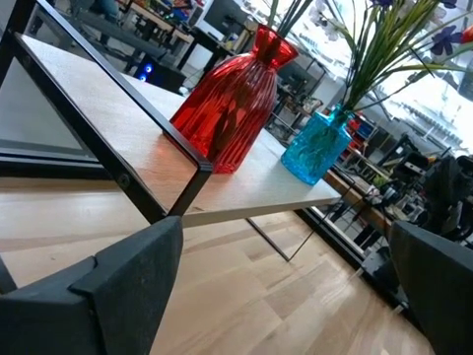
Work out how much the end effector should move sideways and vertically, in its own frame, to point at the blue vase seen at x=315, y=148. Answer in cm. 6.0 right, 5.0 down
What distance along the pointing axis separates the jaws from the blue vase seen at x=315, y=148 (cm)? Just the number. 31.9
